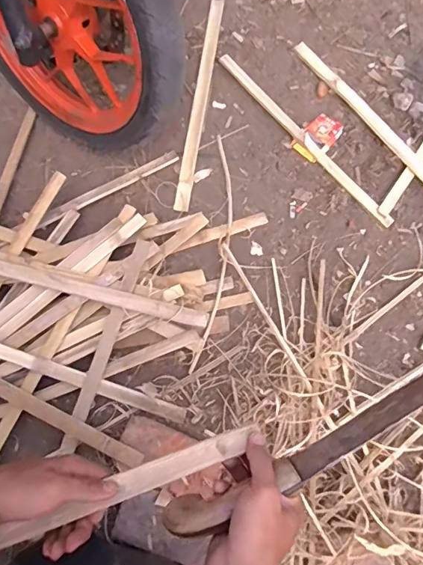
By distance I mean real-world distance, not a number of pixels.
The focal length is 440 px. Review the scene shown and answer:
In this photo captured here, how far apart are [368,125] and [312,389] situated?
581 mm

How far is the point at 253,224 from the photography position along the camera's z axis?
879 mm

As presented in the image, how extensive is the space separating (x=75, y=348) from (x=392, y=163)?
2.408 feet

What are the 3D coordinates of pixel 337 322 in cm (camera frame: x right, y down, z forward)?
(23.4, 7.3, 81.9)

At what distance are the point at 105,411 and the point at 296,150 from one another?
64.6cm

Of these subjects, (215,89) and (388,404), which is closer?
(388,404)

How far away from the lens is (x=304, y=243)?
0.870 meters

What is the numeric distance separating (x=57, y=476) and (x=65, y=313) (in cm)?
40.4

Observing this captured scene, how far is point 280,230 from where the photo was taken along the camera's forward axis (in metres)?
0.878

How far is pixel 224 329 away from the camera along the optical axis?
2.715 feet

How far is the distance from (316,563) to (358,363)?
31.7 centimetres

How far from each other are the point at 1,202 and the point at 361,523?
2.786 ft

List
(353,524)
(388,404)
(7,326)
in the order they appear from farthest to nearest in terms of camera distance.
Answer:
(7,326)
(353,524)
(388,404)

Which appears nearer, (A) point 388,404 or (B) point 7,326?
(A) point 388,404

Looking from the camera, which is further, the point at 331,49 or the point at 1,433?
the point at 331,49

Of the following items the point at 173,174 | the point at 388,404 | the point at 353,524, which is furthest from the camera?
the point at 173,174

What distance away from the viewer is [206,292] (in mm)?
832

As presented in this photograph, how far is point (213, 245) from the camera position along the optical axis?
861 mm

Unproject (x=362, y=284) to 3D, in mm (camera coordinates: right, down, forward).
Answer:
(289, 3, 844)

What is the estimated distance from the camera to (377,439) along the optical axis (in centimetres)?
76.4

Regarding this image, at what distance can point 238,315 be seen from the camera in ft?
2.753

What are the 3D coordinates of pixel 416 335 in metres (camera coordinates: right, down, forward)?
(0.381, 0.098, 0.823)

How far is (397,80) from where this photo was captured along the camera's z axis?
972 millimetres
